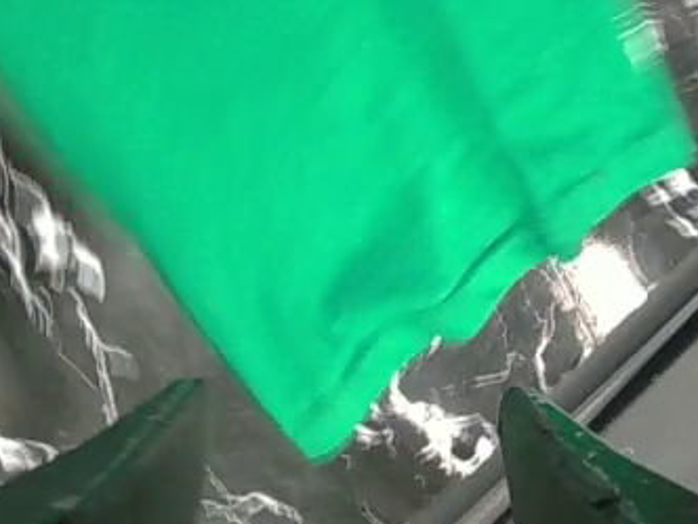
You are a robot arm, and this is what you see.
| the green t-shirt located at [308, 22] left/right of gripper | Left. |
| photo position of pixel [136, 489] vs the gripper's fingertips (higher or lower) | Lower. |
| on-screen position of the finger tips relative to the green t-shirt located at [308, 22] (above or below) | Below. |
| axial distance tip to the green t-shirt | 158 millimetres. |
